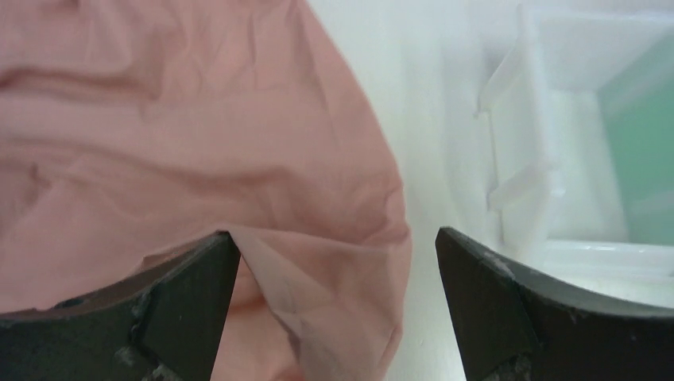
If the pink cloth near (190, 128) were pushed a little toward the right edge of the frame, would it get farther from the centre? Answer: No.
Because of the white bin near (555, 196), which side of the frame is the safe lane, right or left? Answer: Left.
